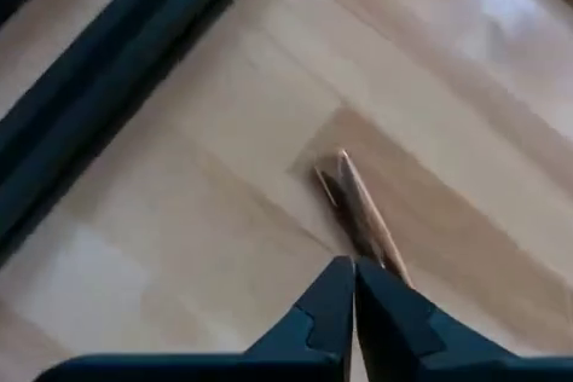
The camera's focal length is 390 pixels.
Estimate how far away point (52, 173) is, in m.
0.12
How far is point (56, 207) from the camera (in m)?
0.14
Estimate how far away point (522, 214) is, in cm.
15.4
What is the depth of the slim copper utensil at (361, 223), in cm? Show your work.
Real span ≈ 1.5 cm
Opposite edges: (346, 232), (380, 214)
Span in the image = √((380 - 346)² + (232 - 214)²) = 38 px
Distance = focal length · real span / span in the image = 390 · 1.5 / 38 = 15.4 cm
